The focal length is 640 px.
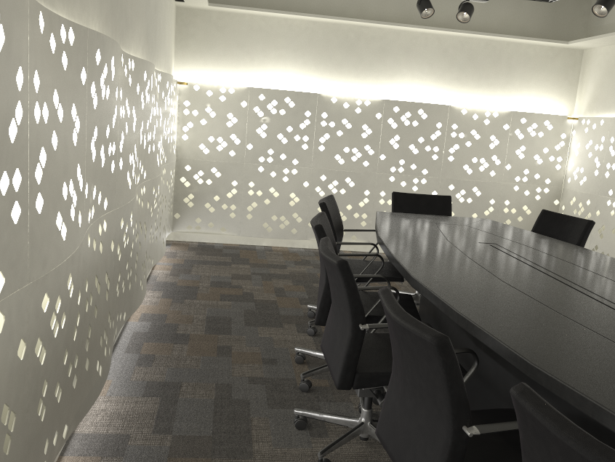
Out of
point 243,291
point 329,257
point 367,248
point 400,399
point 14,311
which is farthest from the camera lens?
point 367,248

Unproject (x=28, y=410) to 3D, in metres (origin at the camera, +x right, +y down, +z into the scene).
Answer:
(-0.68, 0.44, 1.58)

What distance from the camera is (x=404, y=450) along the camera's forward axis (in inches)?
64.7

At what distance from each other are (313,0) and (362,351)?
409cm

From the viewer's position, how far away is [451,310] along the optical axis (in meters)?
2.01

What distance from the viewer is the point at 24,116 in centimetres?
142

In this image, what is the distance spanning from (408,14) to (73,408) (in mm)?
4708

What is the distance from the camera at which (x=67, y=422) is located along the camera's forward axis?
81.5 inches

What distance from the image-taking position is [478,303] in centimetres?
207

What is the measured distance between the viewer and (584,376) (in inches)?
59.4

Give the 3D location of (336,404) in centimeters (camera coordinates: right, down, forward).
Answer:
(13, 74, 276)

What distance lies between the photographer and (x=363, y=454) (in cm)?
236

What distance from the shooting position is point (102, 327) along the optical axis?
2.48m

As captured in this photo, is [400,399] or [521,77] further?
[521,77]

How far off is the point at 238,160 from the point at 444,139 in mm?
1866

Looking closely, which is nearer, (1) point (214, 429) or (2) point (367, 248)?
(1) point (214, 429)

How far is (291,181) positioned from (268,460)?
146 inches

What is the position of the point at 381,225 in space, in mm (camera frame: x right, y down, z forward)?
(399, -27, 3489)

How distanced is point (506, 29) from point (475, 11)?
1.09ft

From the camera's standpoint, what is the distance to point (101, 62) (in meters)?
2.15

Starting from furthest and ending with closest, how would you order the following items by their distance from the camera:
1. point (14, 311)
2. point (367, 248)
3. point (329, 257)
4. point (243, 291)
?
1. point (367, 248)
2. point (243, 291)
3. point (329, 257)
4. point (14, 311)

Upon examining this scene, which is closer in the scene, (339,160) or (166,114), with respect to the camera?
(166,114)

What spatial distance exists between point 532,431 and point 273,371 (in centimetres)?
203
